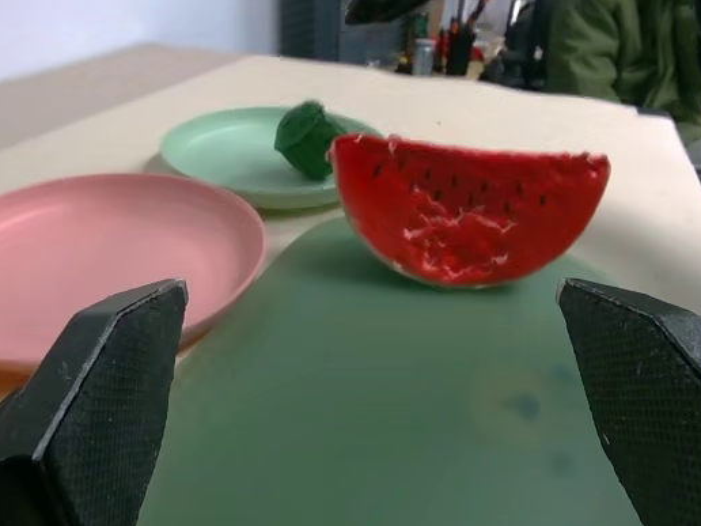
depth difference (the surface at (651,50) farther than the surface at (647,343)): 37.6 inches
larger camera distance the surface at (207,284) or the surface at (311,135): the surface at (311,135)
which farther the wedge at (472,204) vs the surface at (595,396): the wedge at (472,204)
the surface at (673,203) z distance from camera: 17.8 inches
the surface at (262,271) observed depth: 12.8 inches
